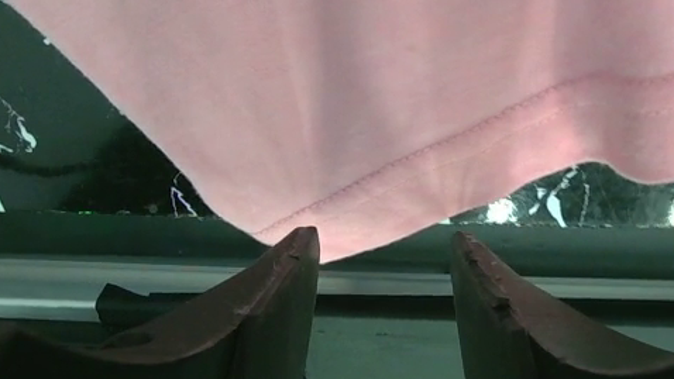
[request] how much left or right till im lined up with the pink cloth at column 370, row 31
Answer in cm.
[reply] Left: 0.3 cm.
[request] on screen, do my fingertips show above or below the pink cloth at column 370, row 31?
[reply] Below.
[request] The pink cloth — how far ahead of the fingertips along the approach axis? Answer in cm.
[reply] Approximately 2.7 cm.
